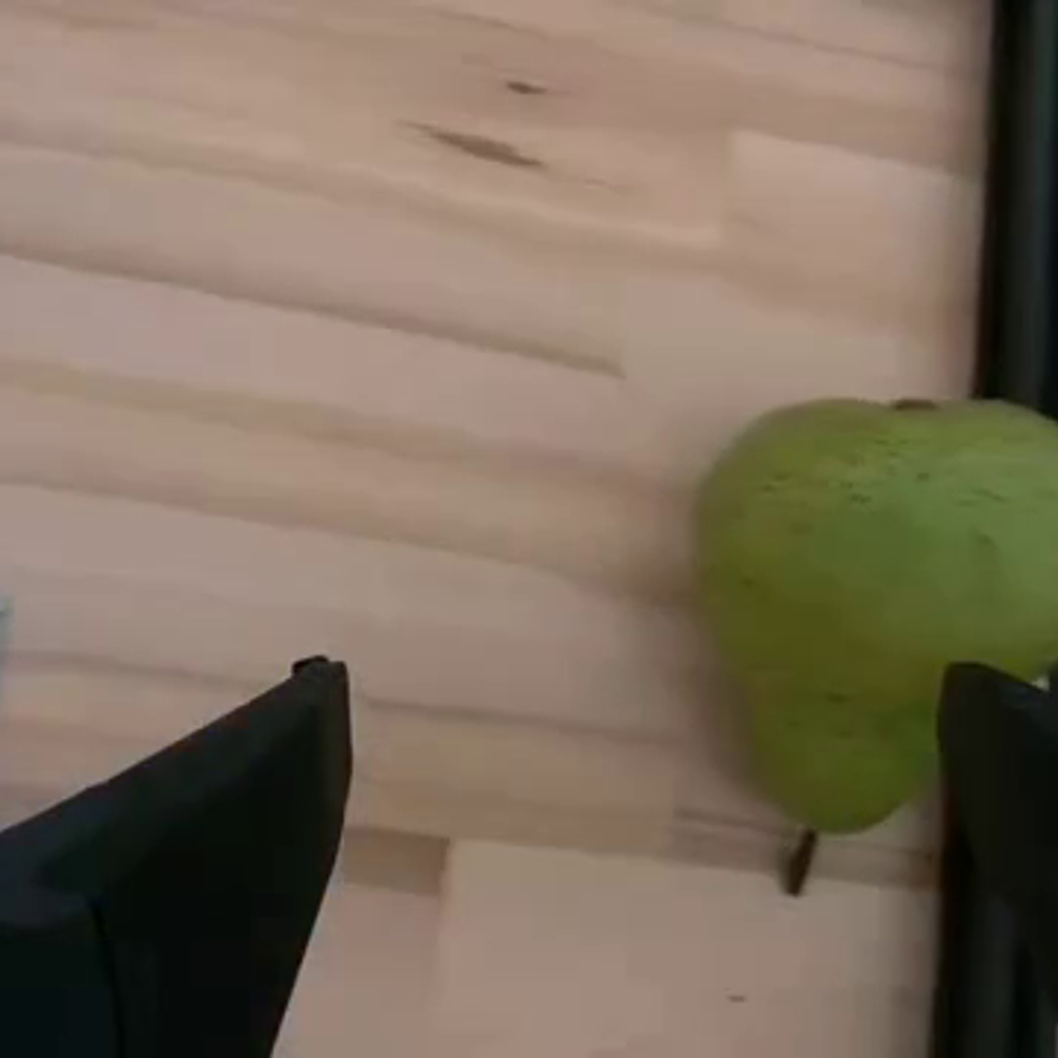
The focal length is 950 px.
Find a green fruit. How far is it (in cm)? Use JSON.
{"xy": [909, 524], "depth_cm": 16.9}
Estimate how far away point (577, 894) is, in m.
0.218
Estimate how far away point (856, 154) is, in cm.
26.3
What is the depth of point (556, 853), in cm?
21.9
